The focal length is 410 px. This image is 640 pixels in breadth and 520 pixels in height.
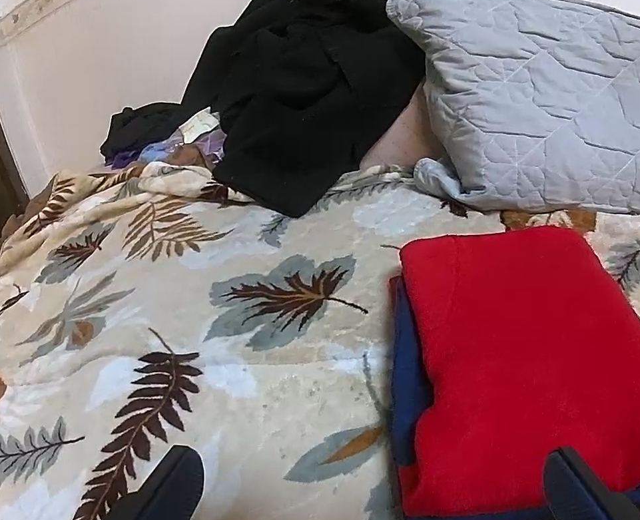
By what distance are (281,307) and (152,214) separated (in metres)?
0.292

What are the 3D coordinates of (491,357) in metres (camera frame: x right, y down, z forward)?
(0.110, 0.061, 0.240)

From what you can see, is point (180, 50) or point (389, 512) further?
point (180, 50)

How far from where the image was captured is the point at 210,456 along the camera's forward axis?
0.256 meters

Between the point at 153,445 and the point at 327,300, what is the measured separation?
0.202 metres

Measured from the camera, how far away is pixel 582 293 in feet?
0.906

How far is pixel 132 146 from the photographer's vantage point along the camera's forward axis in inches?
30.84

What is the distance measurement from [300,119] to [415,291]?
0.349 m

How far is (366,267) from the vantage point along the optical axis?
1.365 ft

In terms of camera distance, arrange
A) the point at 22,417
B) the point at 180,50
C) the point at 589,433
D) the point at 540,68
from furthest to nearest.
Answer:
the point at 180,50, the point at 540,68, the point at 22,417, the point at 589,433

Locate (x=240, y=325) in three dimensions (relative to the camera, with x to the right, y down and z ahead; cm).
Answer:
(-7.2, 5.7, 35.9)

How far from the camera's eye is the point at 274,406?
0.287 metres

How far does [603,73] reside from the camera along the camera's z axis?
16.84 inches

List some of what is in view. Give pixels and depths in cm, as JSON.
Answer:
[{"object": "leaf-patterned blanket", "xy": [238, 379], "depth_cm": 31.1}, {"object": "grey quilted pillow", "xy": [571, 99], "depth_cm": 42.8}, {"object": "folded red garment", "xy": [531, 359], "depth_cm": 23.5}]

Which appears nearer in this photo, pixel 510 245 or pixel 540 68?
pixel 510 245

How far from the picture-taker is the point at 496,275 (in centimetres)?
30.6

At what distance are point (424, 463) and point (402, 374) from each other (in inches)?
3.25

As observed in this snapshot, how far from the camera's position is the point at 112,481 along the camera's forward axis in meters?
0.238
